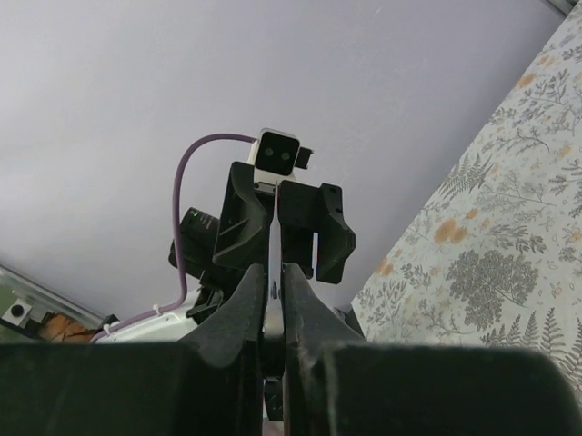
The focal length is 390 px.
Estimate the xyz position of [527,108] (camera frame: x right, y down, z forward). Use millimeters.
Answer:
(378, -175, 639)

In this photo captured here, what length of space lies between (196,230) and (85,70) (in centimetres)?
49.9

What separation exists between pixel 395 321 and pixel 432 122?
0.394m

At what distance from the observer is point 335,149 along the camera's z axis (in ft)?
2.551

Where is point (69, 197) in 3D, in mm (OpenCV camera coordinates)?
(-446, -41, 772)

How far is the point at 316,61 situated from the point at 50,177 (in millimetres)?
565

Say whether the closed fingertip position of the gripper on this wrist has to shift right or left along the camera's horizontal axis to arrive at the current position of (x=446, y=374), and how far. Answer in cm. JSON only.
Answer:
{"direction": "right", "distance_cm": 1.9}

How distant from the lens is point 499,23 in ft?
2.418

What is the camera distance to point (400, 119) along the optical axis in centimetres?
77.1

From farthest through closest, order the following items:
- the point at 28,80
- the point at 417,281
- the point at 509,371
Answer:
the point at 28,80, the point at 417,281, the point at 509,371

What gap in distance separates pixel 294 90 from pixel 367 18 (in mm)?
183

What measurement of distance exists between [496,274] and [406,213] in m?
0.331

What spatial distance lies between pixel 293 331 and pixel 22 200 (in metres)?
0.874

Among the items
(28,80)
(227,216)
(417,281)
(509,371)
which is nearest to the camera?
(509,371)

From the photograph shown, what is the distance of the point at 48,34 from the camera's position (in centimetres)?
69.4

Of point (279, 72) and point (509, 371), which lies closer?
point (509, 371)

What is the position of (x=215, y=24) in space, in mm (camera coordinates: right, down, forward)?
(-136, -350, 708)

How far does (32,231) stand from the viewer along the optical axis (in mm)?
785

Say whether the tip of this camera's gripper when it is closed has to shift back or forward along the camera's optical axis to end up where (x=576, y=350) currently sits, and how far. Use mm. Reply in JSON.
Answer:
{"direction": "forward", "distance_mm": 211}

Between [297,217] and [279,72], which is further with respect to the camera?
[279,72]

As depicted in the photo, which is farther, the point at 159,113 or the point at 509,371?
the point at 159,113

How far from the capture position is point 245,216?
0.328 metres

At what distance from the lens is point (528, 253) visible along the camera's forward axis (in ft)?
1.540

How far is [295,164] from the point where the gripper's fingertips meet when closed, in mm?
290

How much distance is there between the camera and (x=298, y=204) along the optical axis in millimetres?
386

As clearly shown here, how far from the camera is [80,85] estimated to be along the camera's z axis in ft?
2.363

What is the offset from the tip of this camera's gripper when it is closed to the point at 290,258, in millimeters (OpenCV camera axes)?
(6, 18, 220)
